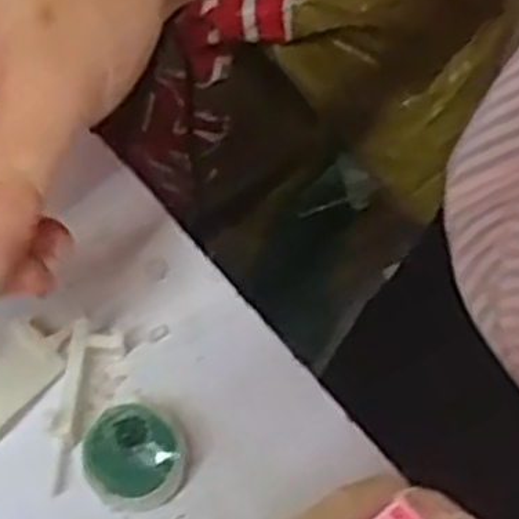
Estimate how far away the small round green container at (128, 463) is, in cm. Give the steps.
Edge pixels: (135, 402), (135, 511)
Actual size ≈ 3.6 cm
Apparent size = 511 - 402 = 109 px
Focal length ≈ 940 px
Distance = focal length · actual size / apparent size = 940 · 3.6 / 109 = 31.0 cm
